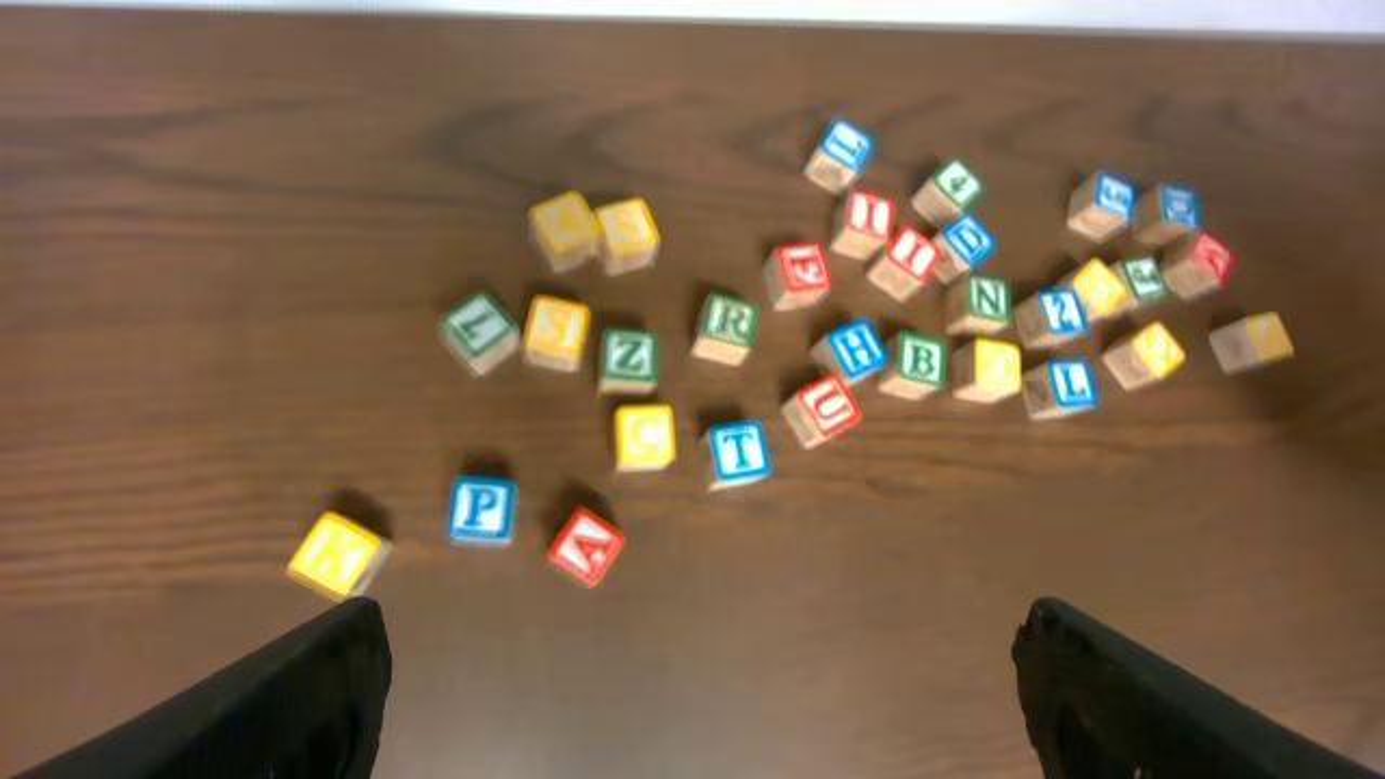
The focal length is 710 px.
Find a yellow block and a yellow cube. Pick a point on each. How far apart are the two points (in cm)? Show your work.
Yellow block: at (628, 219), depth: about 41.5 cm
Yellow cube: at (645, 451), depth: about 38.0 cm
Offset in the image plane: about 13.4 cm
Depth offset = 41.5 - 38.0 = 3.5 cm
Total distance = sqrt(offset in the image plane^2 + depth offset^2) = sqrt(13.4^2 + 3.5^2) = 13.8 cm
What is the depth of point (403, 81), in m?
0.447
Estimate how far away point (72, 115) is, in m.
0.401
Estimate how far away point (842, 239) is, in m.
0.456
